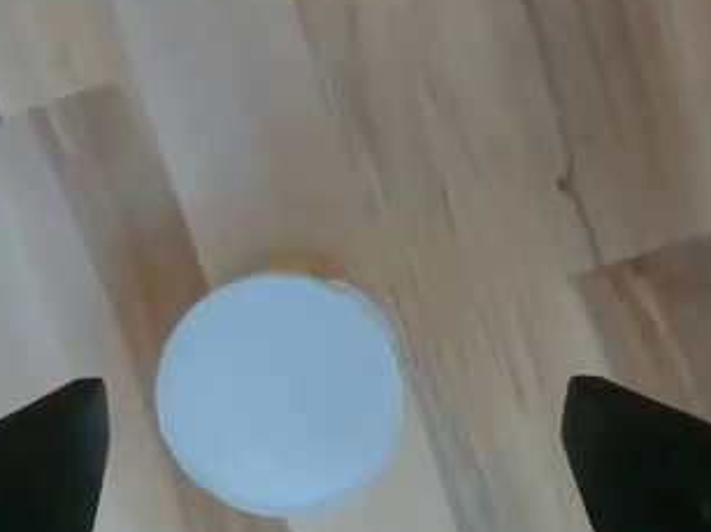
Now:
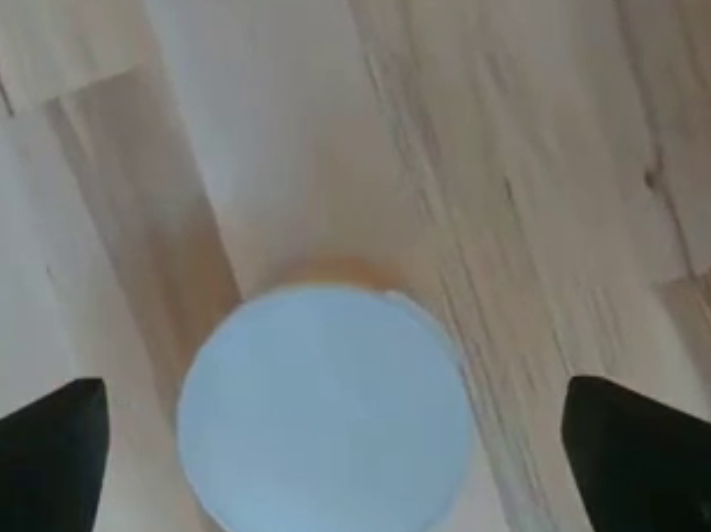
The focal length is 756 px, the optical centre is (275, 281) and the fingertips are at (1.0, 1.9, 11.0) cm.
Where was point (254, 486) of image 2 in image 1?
[225, 445]
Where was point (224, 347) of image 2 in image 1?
[194, 329]
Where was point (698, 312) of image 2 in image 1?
[606, 299]
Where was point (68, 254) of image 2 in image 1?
[49, 248]
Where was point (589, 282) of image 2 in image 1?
[512, 272]
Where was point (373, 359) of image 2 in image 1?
[321, 334]
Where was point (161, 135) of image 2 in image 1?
[135, 142]
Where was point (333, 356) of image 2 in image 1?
[288, 332]
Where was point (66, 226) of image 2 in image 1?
[48, 222]
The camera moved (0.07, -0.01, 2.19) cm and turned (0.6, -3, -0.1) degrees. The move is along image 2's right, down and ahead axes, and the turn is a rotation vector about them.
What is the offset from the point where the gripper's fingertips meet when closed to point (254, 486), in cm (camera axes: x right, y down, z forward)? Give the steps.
Match in image 1: (225, 445)
Lens distortion: small
With the camera's turn undone = (225, 445) rotated by (-0.6, 3, 0.1) degrees = (264, 453)
Shift in y = 453 − 486 = -33 px
Pixels from centre = 453 − 281 = 172 px
Depth = (focal length × move down − pixels from centre × move ahead) ÷ shift = (756 × (-0.01) − 172 × 2.19) ÷ (-33) = (-7.56 − 376.68) ÷ (-33) = -384.24 ÷ (-33) = 11.6 cm
Right of the camera = (x − centre x) × depth ÷ focal length = (254 − 275) × 11.6 ÷ 756 = -0.3 cm
Down from the camera = (y − centre y) × depth ÷ focal length = (486 − 281) × 11.6 ÷ 756 = 3.1 cm
From the fingertips = (right, down, depth) − fingertips = (-0.3, 3.1, 11.6) − (1.0, 1.9, 11.0) = (-1.3, 1.2, 0.6) cm
Is that point where the fingertips would close? maybe
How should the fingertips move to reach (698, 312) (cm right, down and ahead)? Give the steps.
Match in image 1: (606, 299)
Lens distortion: small
With the camera's turn undone = (606, 299) rotated by (-0.6, 3, 0.1) degrees = (654, 308)
Shift in x = 654 − 698 = -44 px
Pixels from centre = 654 − 275 = 379 px
Depth = (focal length × move right − pixels from centre × move ahead) ÷ shift = (756 × 0.07 − 379 × 2.19) ÷ (-44) = (52.92 − 830.01) ÷ (-44) = -777.09 ÷ (-44) = 17.7 cm
Right of the camera = (x − centre x) × depth ÷ focal length = (698 − 275) × 17.7 ÷ 756 = 9.9 cm
Down from the camera = (y − centre y) × depth ÷ focal length = (312 − 281) × 17.7 ÷ 756 = 0.7 cm
From the fingertips = (right, down, depth) − fingertips = (9.9, 0.7, 17.7) − (1.0, 1.9, 11.0) = (8.9, -1.2, 6.7) cm
Is that point where the fingertips would close? no
